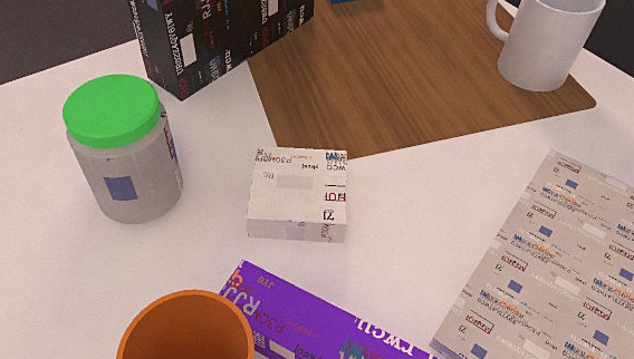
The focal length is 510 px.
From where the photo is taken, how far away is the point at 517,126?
524 mm

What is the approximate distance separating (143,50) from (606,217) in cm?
45.4

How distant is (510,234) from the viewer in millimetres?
424

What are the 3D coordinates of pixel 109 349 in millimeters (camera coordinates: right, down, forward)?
(-148, 121, 363)

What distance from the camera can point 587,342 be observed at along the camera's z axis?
37.0cm

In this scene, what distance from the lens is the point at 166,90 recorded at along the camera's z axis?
53.2cm

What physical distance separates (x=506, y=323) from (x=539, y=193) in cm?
13.2

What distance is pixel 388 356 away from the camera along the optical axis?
1.092 feet

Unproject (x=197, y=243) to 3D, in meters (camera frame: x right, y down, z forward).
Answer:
(-0.099, 0.053, 0.421)

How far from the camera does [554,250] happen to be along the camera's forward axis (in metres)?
0.42

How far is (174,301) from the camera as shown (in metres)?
0.28

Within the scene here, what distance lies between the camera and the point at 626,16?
2.714ft
